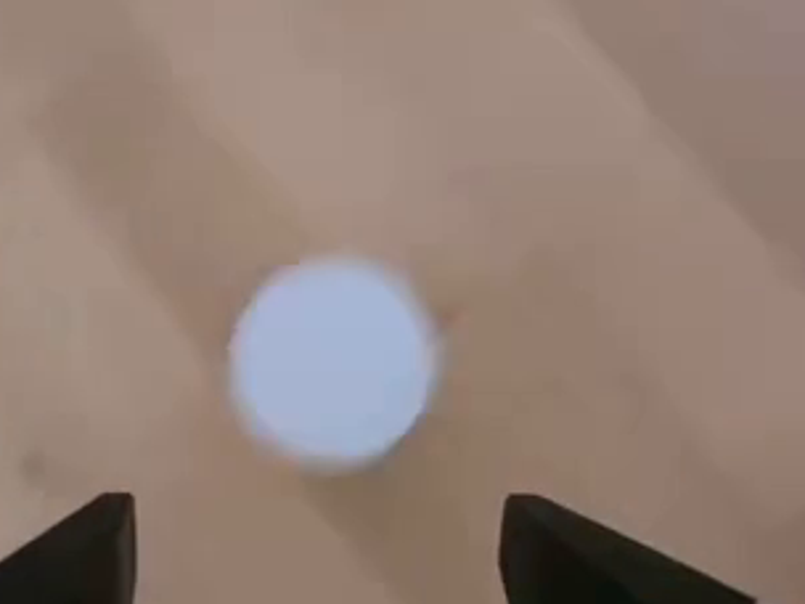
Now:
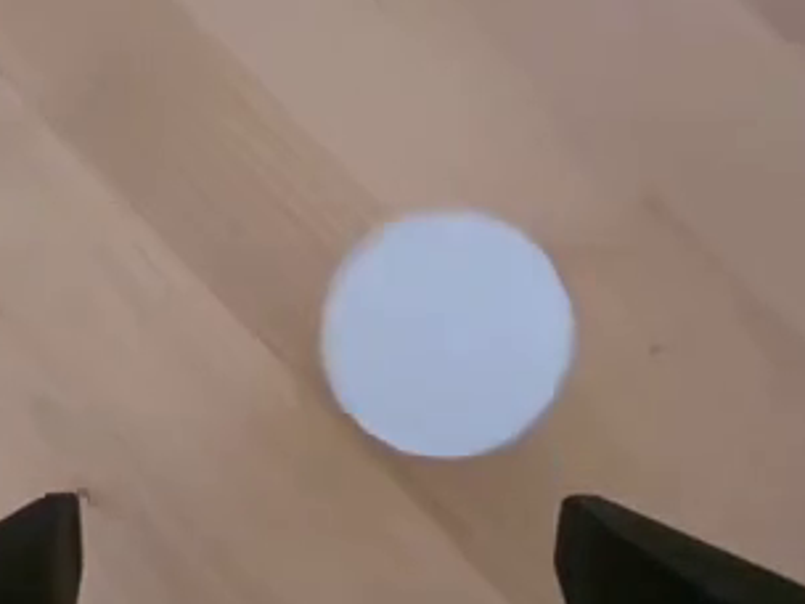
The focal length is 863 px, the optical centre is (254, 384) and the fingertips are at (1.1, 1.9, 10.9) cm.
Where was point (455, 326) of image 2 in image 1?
[331, 355]
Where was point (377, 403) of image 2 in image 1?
[283, 407]
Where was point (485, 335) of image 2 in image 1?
[354, 366]
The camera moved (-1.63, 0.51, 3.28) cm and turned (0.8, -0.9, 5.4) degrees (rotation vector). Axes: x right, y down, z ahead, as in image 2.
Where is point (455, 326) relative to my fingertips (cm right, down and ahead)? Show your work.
Same point in image 1: (331, 355)
Lens distortion: small
Corrected for the turn = (331, 355) rotated by (-0.8, 0.9, -5.4) degrees = (342, 359)
Shift in x = 342 - 455 = -113 px
Pixels from centre = 342 - 254 = 88 px
Depth = (focal length · move right - pixels from centre · move ahead) / shift = (863 · (-1.63) - 88 · 3.28) / (-113) = (-1406.69 - 288.64) / (-113) = -1695.33 / (-113) = 15.0 cm
Right of the camera = (x - centre x) · depth / focal length = (455 - 254) · 15.0 / 863 = 3.5 cm
Down from the camera = (y - centre y) · depth / focal length = (326 - 384) · 15.0 / 863 = -1.0 cm
Offset = (right, down, depth) - fingertips = (3.5, -1.0, 15.0) - (1.1, 1.9, 10.9) = (2.4, -2.9, 4.1) cm
Between the fingers? no
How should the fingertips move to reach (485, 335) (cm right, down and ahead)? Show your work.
Same point in image 1: (354, 366)
Lens distortion: small
Corrected for the turn = (354, 366) rotated by (-0.8, 0.9, -5.4) degrees = (366, 368)
Shift in x = 366 - 485 = -119 px
Pixels from centre = 366 - 254 = 112 px
Depth = (focal length · move right - pixels from centre · move ahead) / shift = (863 · (-1.63) - 112 · 3.28) / (-119) = (-1406.69 - 367.36) / (-119) = -1774.05 / (-119) = 14.9 cm
Right of the camera = (x - centre x) · depth / focal length = (485 - 254) · 14.9 / 863 = 4.0 cm
Down from the camera = (y - centre y) · depth / focal length = (335 - 384) · 14.9 / 863 = -0.8 cm
Offset = (right, down, depth) - fingertips = (4.0, -0.8, 14.9) - (1.1, 1.9, 10.9) = (2.9, -2.7, 4.0) cm
Between the fingers? no
